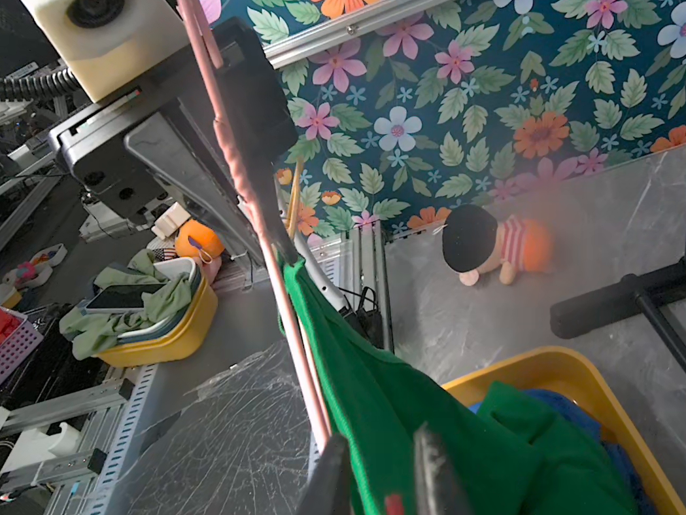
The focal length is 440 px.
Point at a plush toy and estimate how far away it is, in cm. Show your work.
Location: (483, 243)
Edge pixels: (443, 246), (552, 242)
Size in pixels = √((552 − 443)² + (246 − 242)²) = 109 px
True size ≈ 16.8 cm
Distance from the camera = focal length × true size / size in pixels = 440 × 16.8 / 109 = 67.8 cm
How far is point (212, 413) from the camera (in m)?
0.74
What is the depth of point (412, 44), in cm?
73.3
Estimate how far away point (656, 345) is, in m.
0.58
